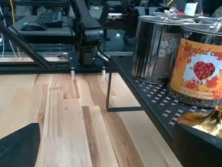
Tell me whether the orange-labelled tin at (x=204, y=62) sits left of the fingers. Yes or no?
no

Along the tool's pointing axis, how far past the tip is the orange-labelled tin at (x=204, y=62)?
5.2 in

